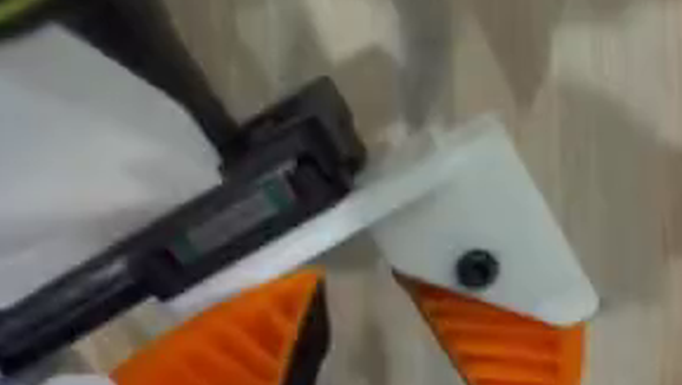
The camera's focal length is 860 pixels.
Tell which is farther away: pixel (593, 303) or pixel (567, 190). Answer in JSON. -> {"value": "pixel (567, 190)"}
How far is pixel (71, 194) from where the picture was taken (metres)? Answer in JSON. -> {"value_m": 0.17}
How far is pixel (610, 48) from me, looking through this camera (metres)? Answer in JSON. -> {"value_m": 0.36}
